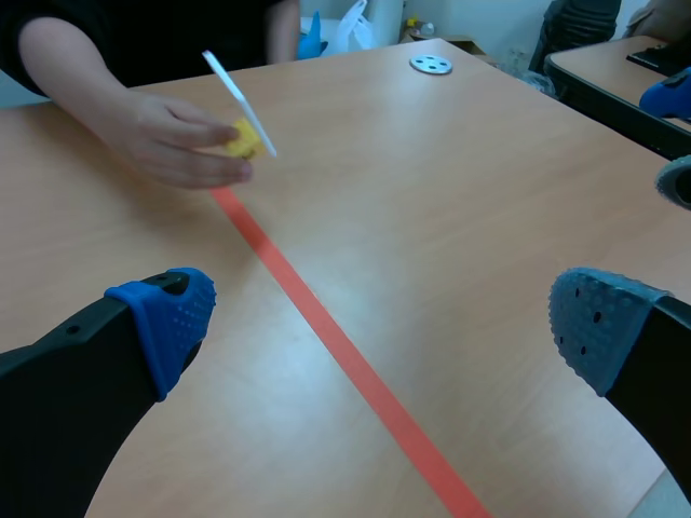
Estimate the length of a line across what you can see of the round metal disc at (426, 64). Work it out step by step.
Actual span ≈ 6.6 cm
Opposite edges: (411, 64), (451, 64)
Span in the image = 451 - 411 = 40 px
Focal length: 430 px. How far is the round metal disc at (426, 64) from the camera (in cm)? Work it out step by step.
Depth = focal length * actual span / span in the image = 430 * 6.6 / 40 = 71.0 cm
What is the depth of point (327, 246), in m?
0.39
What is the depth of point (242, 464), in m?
0.27
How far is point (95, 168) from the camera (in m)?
0.43
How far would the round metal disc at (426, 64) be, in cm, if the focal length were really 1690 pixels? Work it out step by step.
Depth = focal length * actual span / span in the image = 1690 * 6.6 / 40 = 278.9 cm
